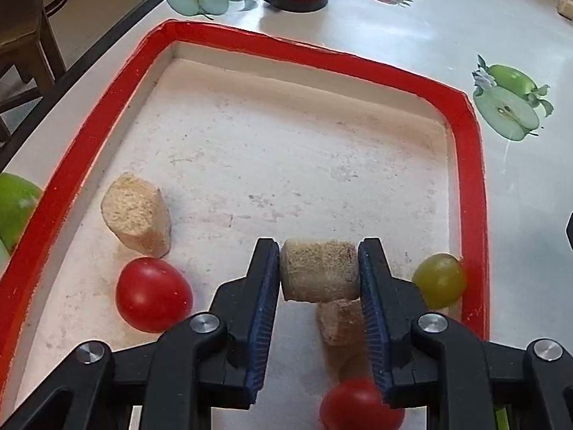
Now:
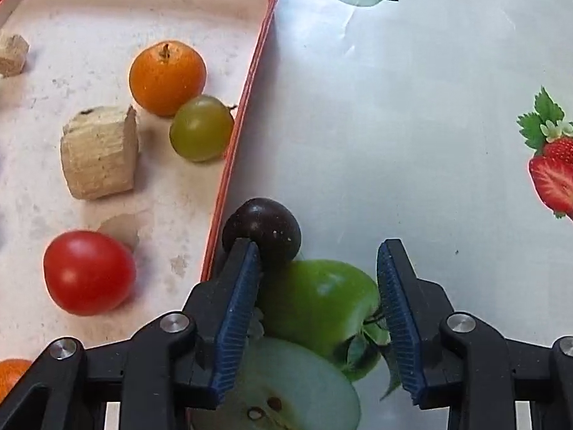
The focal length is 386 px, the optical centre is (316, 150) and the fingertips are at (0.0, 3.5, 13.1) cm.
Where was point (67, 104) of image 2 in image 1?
[277, 229]
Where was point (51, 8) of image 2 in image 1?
[215, 94]
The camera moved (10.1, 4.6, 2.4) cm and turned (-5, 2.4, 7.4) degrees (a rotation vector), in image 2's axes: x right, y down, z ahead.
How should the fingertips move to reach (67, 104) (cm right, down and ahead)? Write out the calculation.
Same point in image 1: (277, 229)
Lens distortion: too large to triangulate
Depth by eye ~ 16.5 cm
Right of the camera ~ -12.6 cm
Down from the camera ~ -2.4 cm
From the fingertips = (right, down, depth) - fingertips = (-12.6, -2.4, 16.5) - (0.0, 3.5, 13.1) = (-12.6, -5.9, 3.4) cm
Would the fingertips close on that exact spot? no
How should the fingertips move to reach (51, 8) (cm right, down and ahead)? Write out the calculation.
Same point in image 1: (215, 94)
Lens distortion: too large to triangulate
Depth by eye ~ 20.3 cm
Right of the camera ~ -18.0 cm
Down from the camera ~ -9.6 cm
From the fingertips = (right, down, depth) - fingertips = (-18.0, -9.6, 20.3) - (0.0, 3.5, 13.1) = (-18.0, -13.1, 7.2) cm
Would the fingertips close on that exact spot? no
